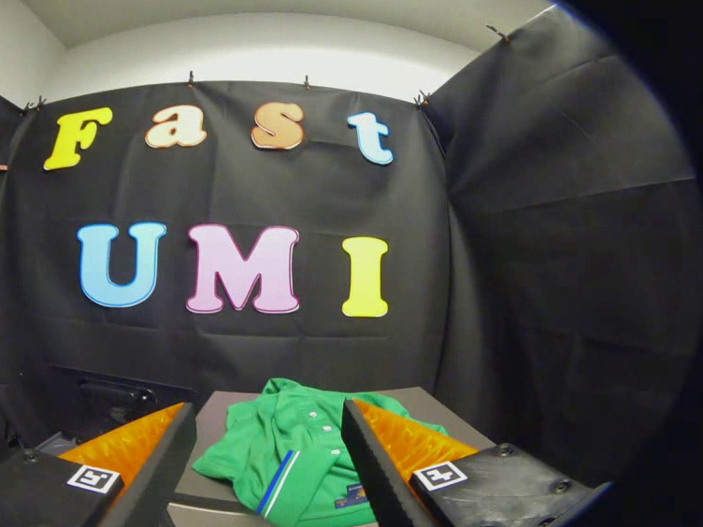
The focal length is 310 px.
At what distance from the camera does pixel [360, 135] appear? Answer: Around 44.6 in.
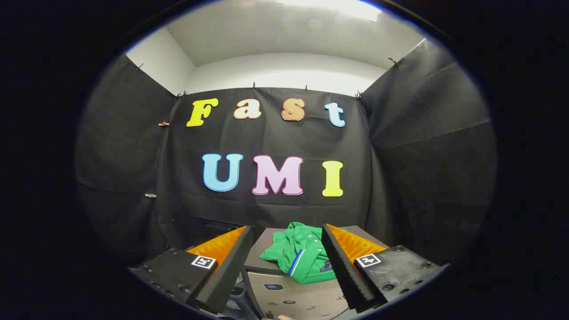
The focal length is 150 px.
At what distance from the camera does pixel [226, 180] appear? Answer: Around 39.6 in.
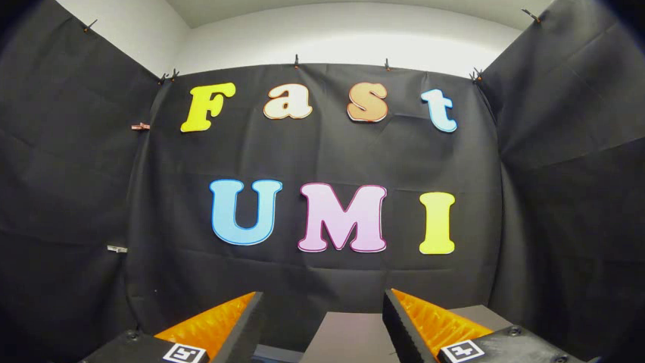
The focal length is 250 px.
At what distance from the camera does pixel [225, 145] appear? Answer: Around 44.2 in.
